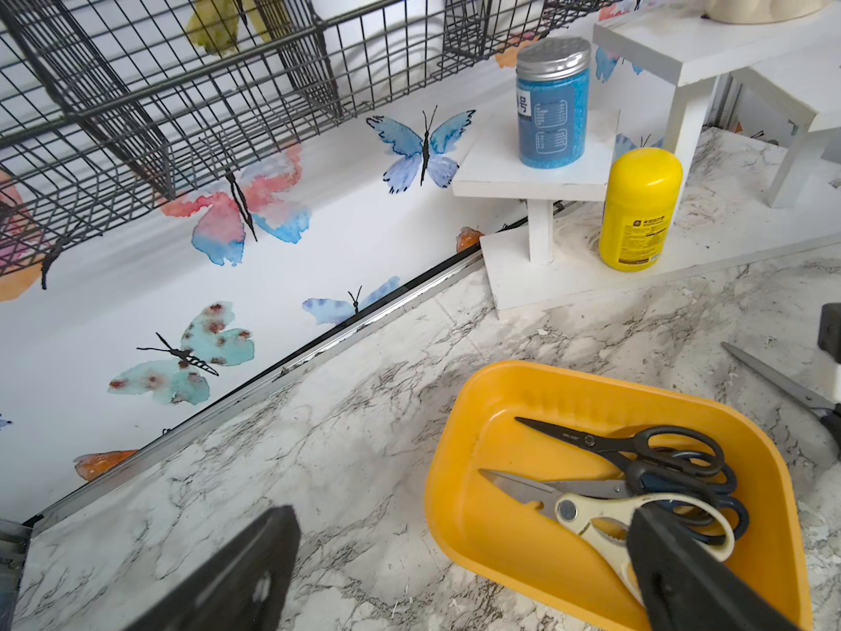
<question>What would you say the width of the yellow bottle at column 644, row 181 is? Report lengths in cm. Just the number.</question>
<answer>7.1</answer>
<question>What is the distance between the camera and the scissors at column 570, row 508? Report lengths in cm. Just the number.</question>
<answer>30.3</answer>
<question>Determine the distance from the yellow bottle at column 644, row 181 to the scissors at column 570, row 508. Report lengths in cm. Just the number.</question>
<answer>30.4</answer>
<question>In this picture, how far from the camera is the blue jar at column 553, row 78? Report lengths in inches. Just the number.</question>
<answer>11.7</answer>
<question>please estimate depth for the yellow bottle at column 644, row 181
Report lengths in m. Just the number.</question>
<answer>0.364</answer>
